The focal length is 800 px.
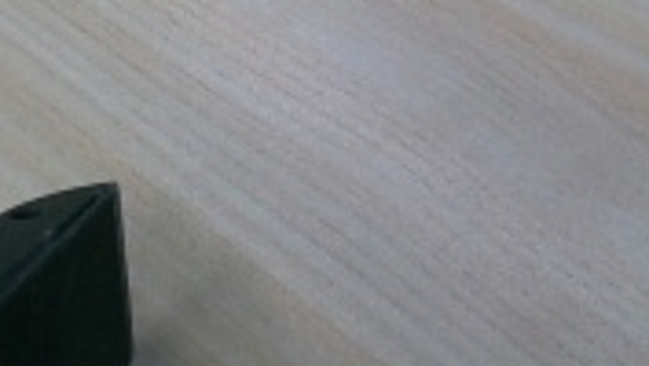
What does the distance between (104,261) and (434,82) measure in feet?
0.184

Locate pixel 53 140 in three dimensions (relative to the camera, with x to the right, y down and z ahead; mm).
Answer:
(-38, -6, 118)

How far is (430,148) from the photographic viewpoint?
0.111 metres

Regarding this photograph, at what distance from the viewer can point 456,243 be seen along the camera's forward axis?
10.5cm

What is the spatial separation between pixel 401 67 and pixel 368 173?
18mm

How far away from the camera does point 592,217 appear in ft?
0.341

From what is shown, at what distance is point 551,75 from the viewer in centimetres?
11.4

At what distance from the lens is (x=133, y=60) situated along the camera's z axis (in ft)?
0.402

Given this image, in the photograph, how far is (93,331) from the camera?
0.079 metres

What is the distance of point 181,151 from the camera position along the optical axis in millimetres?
115

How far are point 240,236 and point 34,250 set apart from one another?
1.63 inches

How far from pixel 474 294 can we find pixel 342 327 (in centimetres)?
1.7

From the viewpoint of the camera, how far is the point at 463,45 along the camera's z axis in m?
0.117

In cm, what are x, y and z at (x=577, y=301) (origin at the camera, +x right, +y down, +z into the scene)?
(3.3, 1.5, 9.9)

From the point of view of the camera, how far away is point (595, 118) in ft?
0.361

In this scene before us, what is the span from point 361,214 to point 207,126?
0.026 metres

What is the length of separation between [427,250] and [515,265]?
0.46 inches

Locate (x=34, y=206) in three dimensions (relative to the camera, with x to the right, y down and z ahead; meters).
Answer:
(-0.028, 0.002, 0.081)
